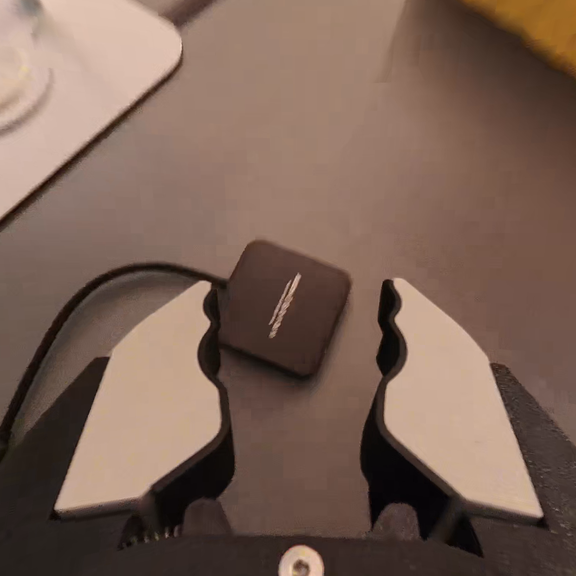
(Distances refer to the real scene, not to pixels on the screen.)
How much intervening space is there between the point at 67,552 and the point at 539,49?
35.9cm

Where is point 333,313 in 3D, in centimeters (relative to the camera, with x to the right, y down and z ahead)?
(2.5, 1.4, 19.2)

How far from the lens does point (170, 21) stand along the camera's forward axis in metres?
0.285

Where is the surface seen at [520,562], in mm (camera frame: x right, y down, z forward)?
(34, 40, 50)

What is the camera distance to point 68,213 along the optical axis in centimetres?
23.2

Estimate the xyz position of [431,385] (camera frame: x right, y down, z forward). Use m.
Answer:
(0.033, 0.022, 0.081)

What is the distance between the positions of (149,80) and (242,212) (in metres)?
0.116

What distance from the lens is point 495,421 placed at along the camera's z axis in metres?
0.072

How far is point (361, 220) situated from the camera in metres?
0.224

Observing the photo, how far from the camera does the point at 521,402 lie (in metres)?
0.076

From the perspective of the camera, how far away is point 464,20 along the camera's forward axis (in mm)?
278

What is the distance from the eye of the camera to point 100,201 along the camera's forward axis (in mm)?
234

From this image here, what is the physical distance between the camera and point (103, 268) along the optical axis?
0.718ft

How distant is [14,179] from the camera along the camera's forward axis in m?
0.236

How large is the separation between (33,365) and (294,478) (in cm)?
14.3
